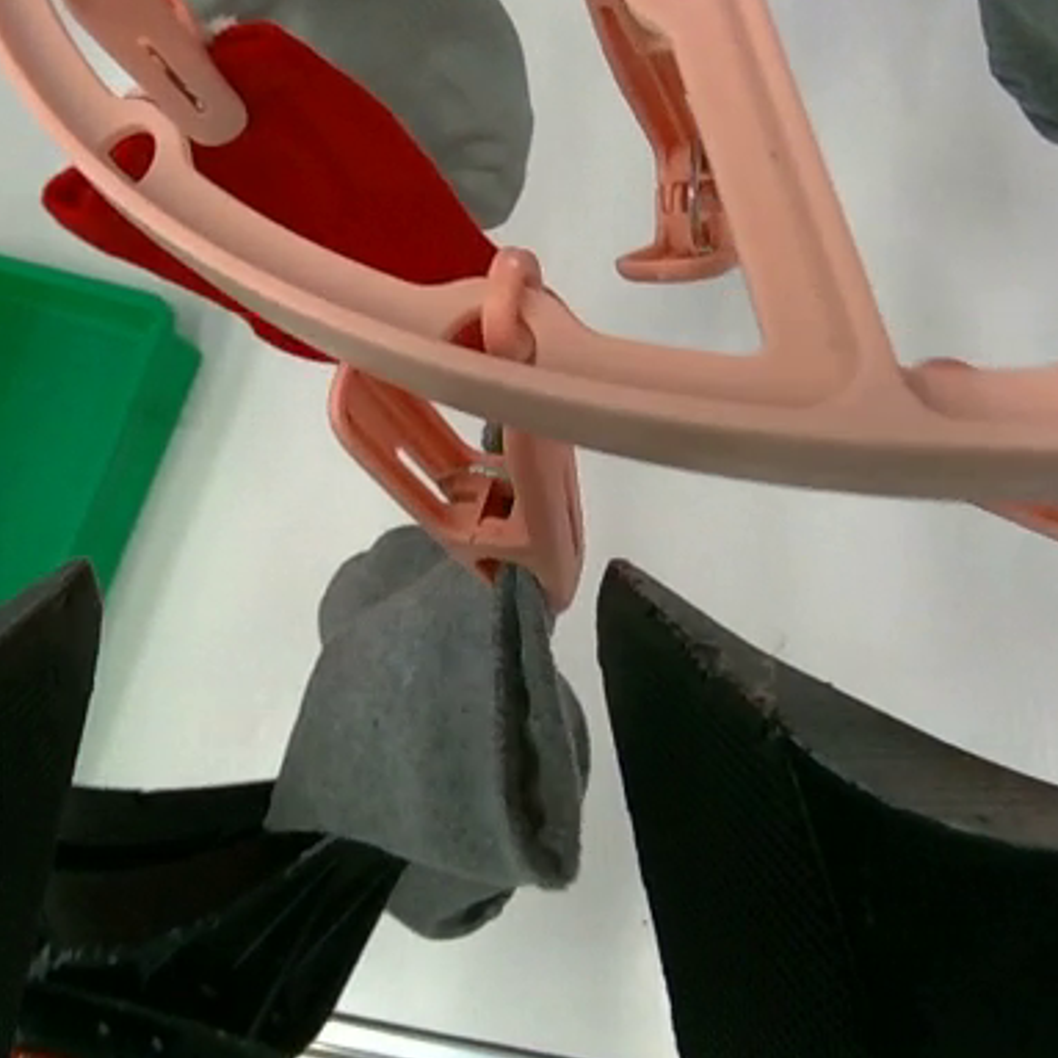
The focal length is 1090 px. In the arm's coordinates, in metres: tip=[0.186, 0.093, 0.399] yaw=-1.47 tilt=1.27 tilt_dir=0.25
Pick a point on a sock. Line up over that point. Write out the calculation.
Sock: pixel (440, 747)
Spot straight below the gripper: (745, 762)
Offset right in the picture: about -0.012 m
Offset up in the picture: about -0.017 m
Picture right, in the arm's axes = (cos(yaw), sin(yaw)) = (cos(-1.47), sin(-1.47)) = (0.101, -0.995)
Picture up, in the arm's axes = (-sin(yaw), cos(yaw)) = (0.995, 0.101)
Move = offset right * picture right + offset up * picture up = -0.012 * (0.101, -0.995) + (-0.017) * (0.995, 0.101) = (-0.018, 0.010) m
New position = tip + move = (0.186, 0.093) + (-0.018, 0.010) = (0.168, 0.103) m
Length of the move = sqrt((-0.018)^2 + 0.010^2) = 0.021 m
Lined up already (within 0.02 m)? 0.021 >= 0.02, so no
